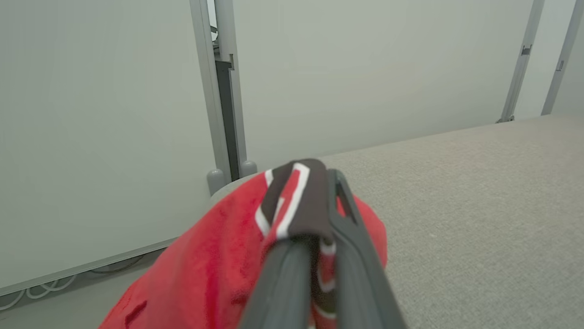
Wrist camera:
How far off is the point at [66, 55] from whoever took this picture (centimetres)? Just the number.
53.9

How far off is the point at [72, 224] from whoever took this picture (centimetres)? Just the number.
65.9

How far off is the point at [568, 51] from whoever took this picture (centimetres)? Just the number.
91.6

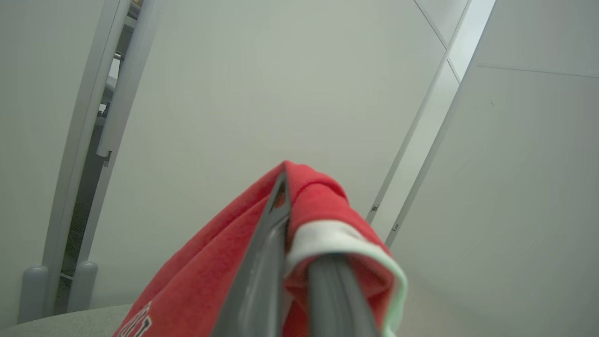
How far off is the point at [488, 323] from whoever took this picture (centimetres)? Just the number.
65.3

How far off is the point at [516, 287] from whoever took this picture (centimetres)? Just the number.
70.7

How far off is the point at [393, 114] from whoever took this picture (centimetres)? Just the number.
99.8

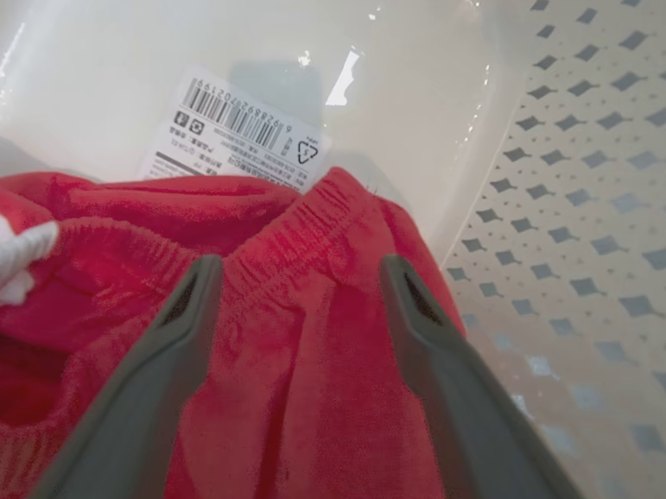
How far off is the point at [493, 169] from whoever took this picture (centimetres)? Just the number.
15.9

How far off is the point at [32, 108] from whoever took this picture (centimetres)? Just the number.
14.8

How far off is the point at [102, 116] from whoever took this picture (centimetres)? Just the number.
15.3

